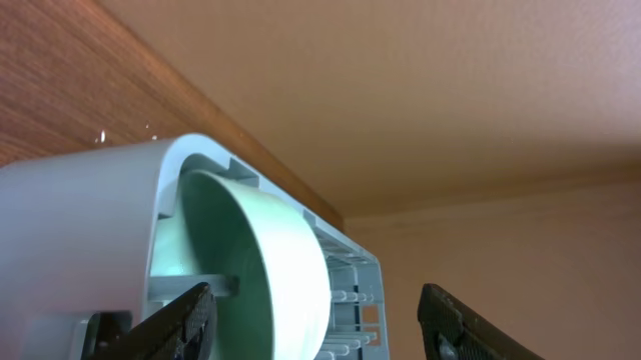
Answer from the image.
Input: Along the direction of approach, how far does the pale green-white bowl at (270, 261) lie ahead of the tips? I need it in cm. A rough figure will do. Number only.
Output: 2
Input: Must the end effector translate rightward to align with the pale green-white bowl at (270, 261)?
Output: No.
